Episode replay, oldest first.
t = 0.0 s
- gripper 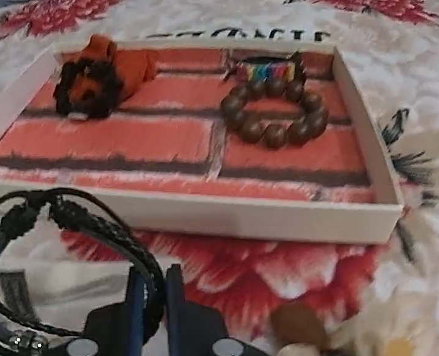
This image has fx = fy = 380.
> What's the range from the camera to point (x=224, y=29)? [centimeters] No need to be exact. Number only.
47
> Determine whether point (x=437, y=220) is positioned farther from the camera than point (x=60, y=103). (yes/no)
No
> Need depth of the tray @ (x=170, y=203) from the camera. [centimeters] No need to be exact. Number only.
22
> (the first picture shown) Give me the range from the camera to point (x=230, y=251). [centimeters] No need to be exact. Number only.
23
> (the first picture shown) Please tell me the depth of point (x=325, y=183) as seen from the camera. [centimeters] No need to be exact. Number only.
27
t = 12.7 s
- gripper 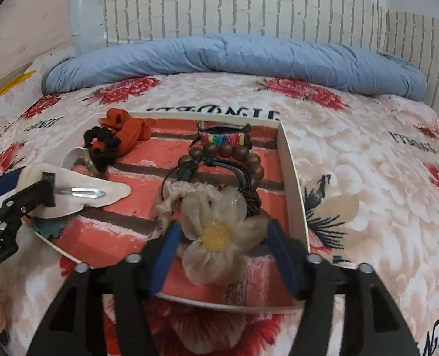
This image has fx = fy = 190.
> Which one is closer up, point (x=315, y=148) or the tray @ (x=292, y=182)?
tray @ (x=292, y=182)
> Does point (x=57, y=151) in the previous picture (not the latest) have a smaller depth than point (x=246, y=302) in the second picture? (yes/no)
No
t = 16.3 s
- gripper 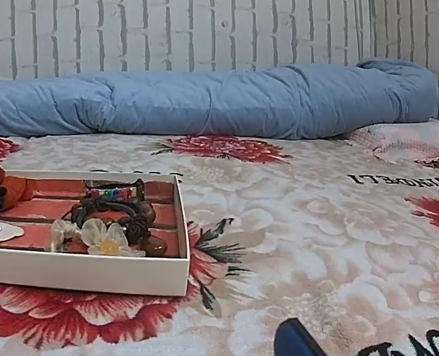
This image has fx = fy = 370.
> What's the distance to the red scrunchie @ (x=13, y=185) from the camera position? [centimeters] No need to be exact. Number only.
41
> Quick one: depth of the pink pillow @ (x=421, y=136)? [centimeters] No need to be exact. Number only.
93
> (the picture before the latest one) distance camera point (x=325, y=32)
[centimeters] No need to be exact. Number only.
69
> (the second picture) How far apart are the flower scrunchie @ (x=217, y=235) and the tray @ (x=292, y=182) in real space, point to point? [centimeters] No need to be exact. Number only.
9
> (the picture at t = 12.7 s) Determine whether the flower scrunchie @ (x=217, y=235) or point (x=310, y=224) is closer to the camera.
flower scrunchie @ (x=217, y=235)
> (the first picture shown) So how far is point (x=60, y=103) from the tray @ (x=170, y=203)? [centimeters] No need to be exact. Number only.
18
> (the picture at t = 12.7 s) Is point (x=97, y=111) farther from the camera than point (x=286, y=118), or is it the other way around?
point (x=97, y=111)
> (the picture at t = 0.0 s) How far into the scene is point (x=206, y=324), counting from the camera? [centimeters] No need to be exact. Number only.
9
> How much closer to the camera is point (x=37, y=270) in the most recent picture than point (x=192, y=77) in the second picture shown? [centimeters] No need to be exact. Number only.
27
